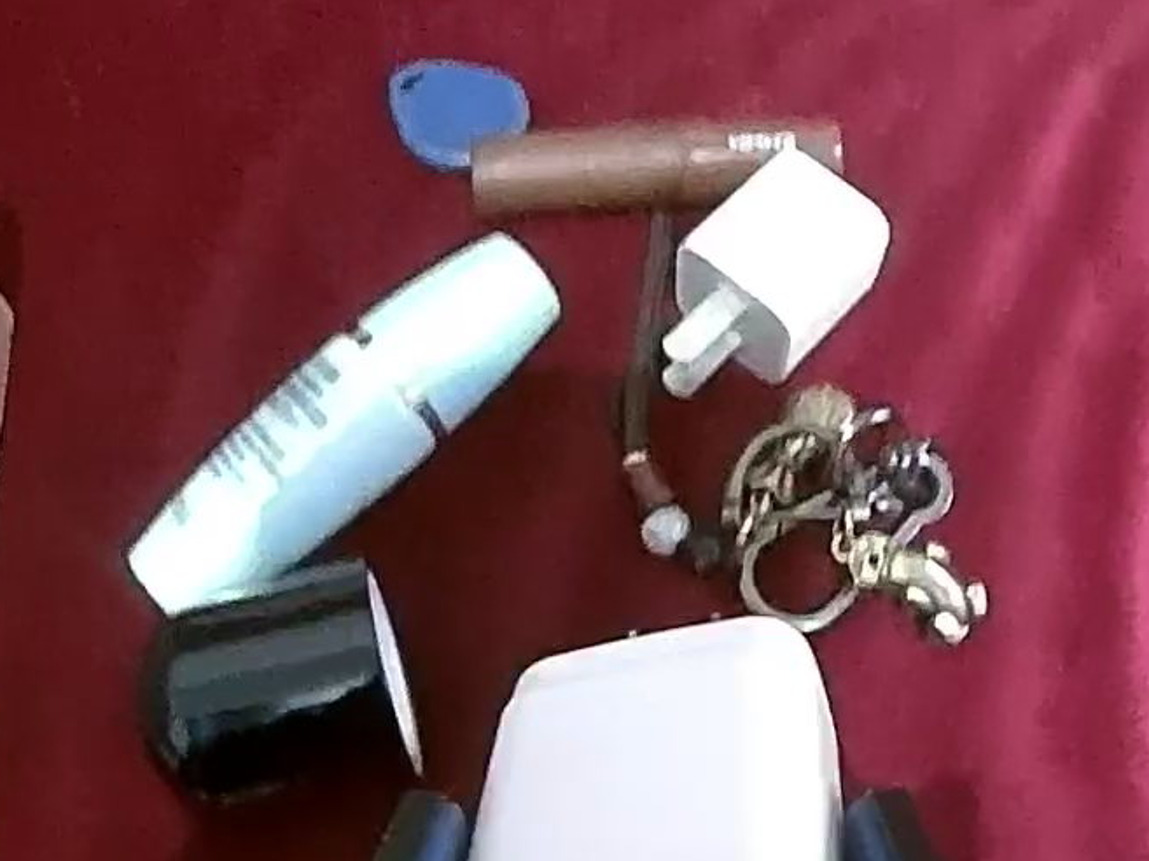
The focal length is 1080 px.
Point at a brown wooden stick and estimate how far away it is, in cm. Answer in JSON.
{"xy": [649, 154], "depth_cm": 20.2}
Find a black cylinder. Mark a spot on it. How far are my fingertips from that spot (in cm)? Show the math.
Where the fingertips would meet: pixel (670, 833), depth ≈ 12.9 cm
Black cylinder: pixel (278, 702), depth ≈ 15.0 cm
Ahead = object depth − fingertip depth = 15.0 − 12.9 = 2.1 cm
Right of the fingertips ≈ -5.7 cm
Down from the fingertips ≈ -1.2 cm
Distance = √(ahead² + right² + down²) = √(2.1² + (-5.7)² + (-1.2)²) = 6.2 cm
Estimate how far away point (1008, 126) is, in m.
0.227
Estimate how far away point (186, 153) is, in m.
0.213
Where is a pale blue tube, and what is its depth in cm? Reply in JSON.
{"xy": [354, 424], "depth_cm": 17.4}
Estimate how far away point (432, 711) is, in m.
0.182
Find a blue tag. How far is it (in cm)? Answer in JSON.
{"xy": [446, 112], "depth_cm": 21.4}
